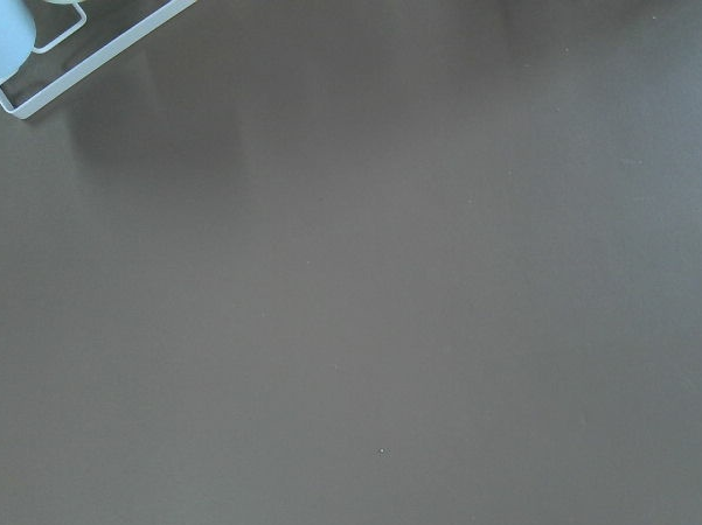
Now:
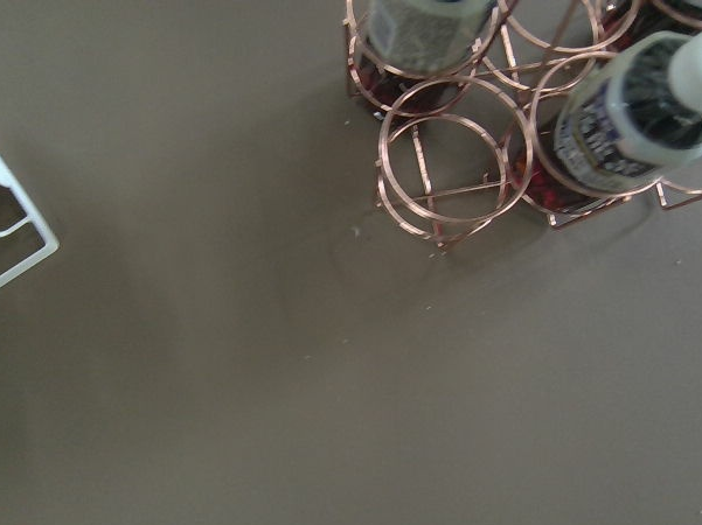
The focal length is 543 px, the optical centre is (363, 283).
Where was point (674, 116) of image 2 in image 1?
out of view
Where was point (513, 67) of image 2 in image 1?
out of view
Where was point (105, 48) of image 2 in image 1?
out of view
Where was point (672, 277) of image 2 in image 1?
out of view
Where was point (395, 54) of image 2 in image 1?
out of view
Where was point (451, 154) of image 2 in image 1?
out of view
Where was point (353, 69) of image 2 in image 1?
out of view
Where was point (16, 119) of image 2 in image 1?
out of view
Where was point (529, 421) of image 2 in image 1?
out of view
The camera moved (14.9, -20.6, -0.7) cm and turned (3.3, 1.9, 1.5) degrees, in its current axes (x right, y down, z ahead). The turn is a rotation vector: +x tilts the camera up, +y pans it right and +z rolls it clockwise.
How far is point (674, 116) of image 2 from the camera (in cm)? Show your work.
Match in image 1: out of view, so can't triangulate
Depth ~ 23.7 cm
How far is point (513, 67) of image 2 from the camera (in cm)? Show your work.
Match in image 1: out of view, so can't triangulate
Depth ~ 42.3 cm
